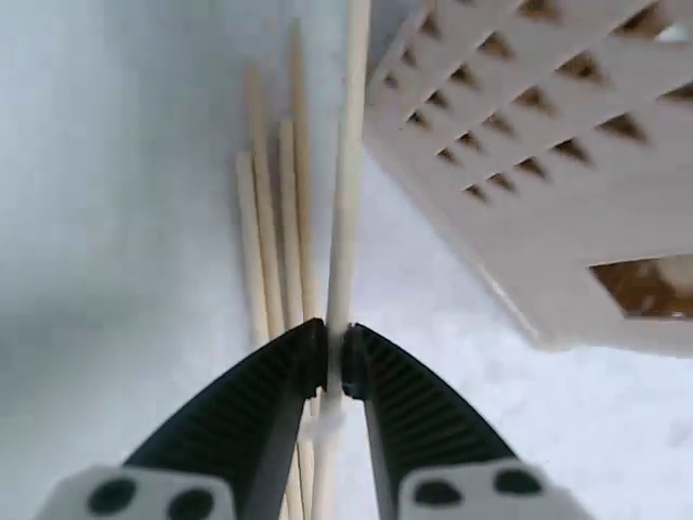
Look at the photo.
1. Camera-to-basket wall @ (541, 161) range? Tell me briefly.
5.1 inches, roughly.
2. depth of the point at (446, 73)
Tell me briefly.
5.2 inches from the camera.
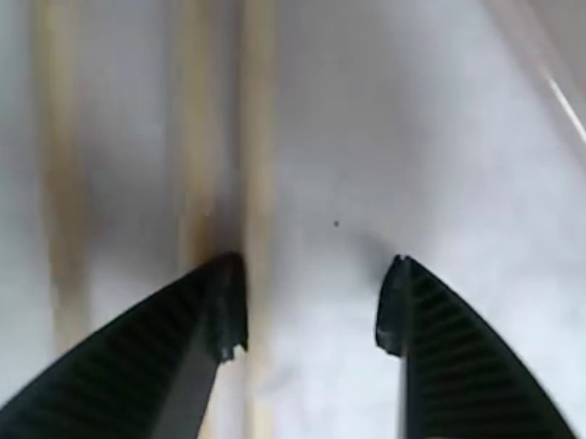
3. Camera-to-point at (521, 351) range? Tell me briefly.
5.3 inches, roughly.
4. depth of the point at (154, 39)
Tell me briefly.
4.2 inches from the camera.
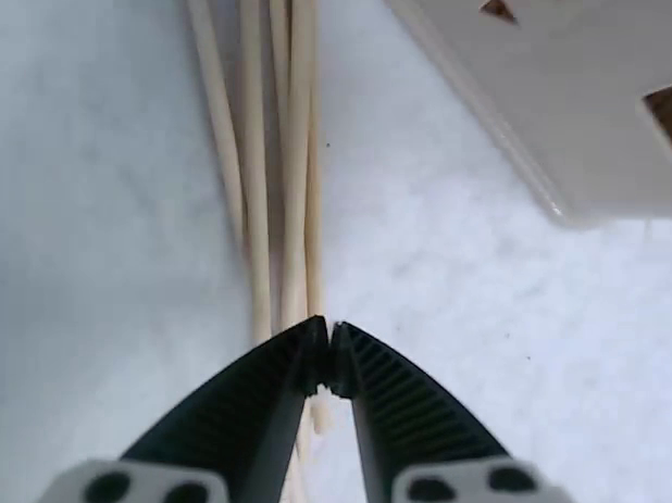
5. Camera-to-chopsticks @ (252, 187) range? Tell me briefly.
5.8 inches, roughly.
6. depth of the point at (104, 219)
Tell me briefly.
5.5 inches from the camera.
